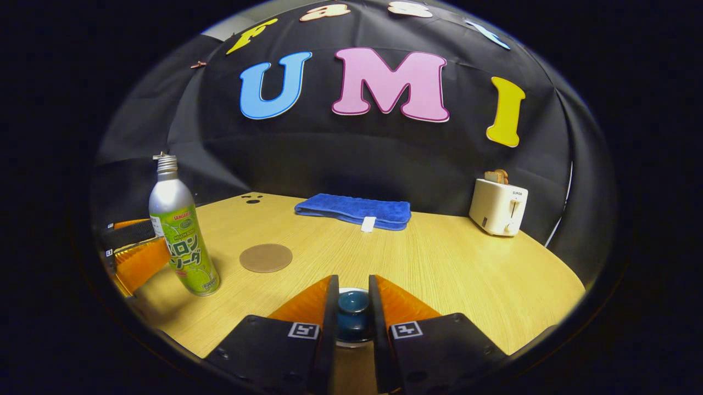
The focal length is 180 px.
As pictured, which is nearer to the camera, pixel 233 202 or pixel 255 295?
pixel 255 295

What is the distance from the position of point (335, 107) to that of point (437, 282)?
0.587 metres

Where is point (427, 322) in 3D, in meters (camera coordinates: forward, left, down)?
(0.062, -0.037, 0.068)

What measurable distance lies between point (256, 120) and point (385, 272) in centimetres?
71.0

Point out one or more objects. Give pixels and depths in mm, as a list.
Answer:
- teacup lid [352,309]: 102 mm
- folded blue towel [354,211]: 539 mm
- white toaster [498,206]: 377 mm
- round brown coaster [266,257]: 273 mm
- table [467,274]: 244 mm

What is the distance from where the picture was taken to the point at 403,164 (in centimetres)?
55.5

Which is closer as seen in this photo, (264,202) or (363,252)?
(363,252)

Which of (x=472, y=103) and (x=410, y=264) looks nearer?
(x=410, y=264)

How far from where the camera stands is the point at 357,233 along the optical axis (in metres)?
0.427

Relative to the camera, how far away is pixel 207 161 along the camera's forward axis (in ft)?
2.099

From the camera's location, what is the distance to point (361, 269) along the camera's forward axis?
27.5 centimetres

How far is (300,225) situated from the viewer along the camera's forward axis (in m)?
0.457

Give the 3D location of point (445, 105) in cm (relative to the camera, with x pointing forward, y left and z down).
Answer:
(41.9, -29.2, -34.7)

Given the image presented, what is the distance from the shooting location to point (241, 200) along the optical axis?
643 millimetres

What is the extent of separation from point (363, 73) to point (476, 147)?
46.4 centimetres

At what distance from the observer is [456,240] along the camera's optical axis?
15.52 inches

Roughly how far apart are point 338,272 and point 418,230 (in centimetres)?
29.3

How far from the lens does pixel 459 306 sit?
0.558 feet
